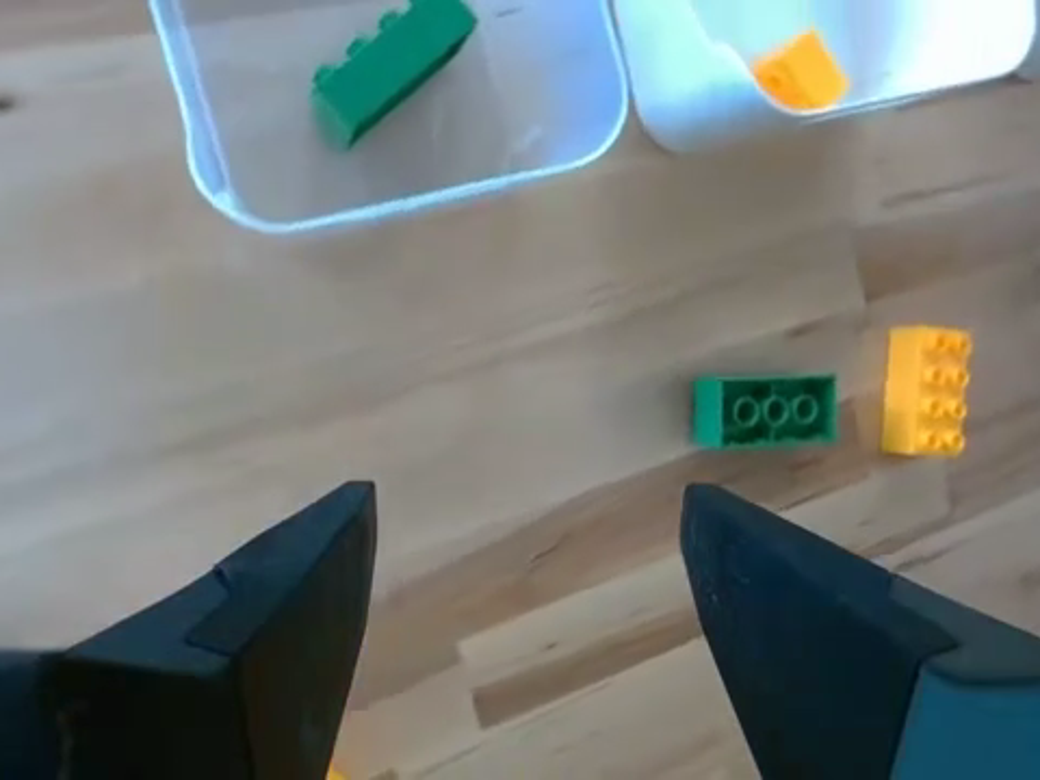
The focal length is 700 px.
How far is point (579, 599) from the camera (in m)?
0.321
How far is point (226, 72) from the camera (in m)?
0.267
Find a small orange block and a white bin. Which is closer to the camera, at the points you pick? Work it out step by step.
Small orange block: at (932, 349), depth ≈ 34.7 cm
White bin: at (518, 115), depth ≈ 30.1 cm
Compare the depths: 30.1 < 34.7
Closer: white bin
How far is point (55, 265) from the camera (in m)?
0.255
